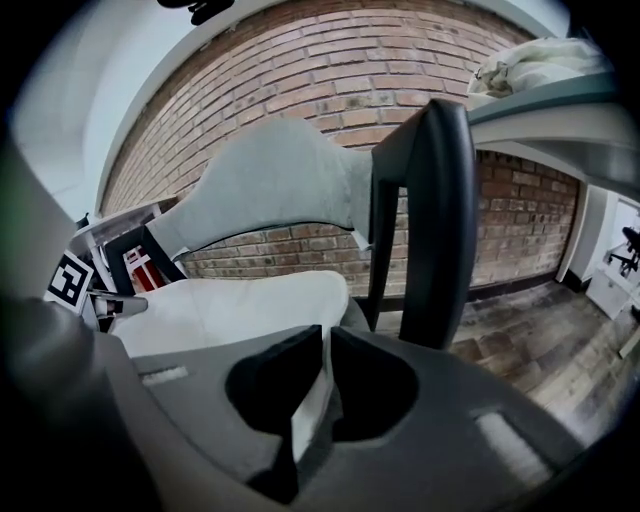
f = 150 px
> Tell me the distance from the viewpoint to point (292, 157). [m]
I'd say 0.273 m.
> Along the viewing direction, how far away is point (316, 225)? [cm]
54.4 cm.
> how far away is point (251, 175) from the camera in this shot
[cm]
Its depth is about 30.8 cm.
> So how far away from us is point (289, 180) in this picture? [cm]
The camera is 29.1 cm from point (289, 180).
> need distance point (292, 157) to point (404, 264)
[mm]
Estimated: 540 mm.
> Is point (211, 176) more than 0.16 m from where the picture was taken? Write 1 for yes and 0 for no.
1
